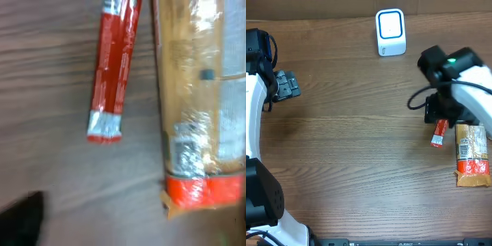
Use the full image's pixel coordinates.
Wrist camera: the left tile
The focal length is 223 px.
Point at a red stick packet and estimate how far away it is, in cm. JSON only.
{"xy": [111, 68], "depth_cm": 18.8}
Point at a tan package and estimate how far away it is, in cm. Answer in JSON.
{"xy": [206, 103], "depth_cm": 18.9}
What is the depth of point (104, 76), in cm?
19.0
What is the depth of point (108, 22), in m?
0.17
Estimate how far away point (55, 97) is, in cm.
20.1
